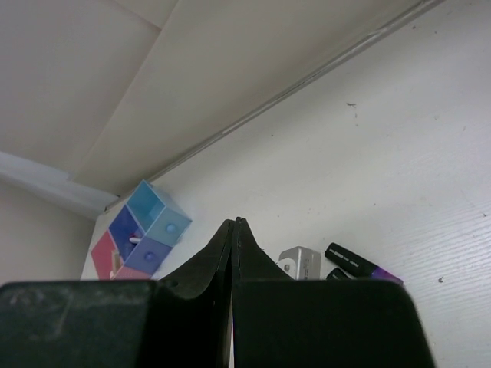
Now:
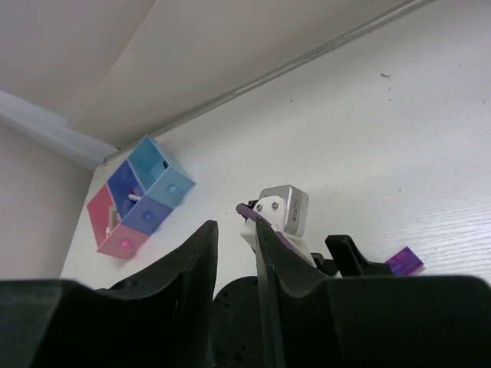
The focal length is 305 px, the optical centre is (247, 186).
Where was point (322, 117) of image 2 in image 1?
[301, 147]
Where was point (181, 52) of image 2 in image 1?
[169, 102]
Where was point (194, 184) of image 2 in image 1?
[190, 221]
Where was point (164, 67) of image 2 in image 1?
[155, 117]
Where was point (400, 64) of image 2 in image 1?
[363, 93]
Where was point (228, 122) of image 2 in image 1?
[217, 160]
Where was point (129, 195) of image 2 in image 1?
[130, 239]
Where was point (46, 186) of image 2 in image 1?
[50, 239]
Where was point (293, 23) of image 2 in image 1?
[266, 67]
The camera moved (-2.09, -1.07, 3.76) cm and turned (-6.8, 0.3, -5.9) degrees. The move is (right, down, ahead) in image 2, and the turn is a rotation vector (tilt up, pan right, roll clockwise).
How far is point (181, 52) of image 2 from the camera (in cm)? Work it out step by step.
Match in image 1: (169, 102)
Lens distortion: small
With the camera's turn undone = (169, 102) rotated by (6.8, -0.3, 5.9) degrees = (175, 53)
Parallax in x = 175 - 181 = -6 px, too small to triangulate
Estimated depth ≈ 64.7 cm
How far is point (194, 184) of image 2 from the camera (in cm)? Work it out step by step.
Match in image 1: (190, 221)
Lens distortion: small
With the camera's turn undone = (190, 221) rotated by (6.8, -0.3, 5.9) degrees = (187, 179)
Parallax in x = 187 - 194 = -7 px, too small to triangulate
Estimated depth ≈ 62.7 cm
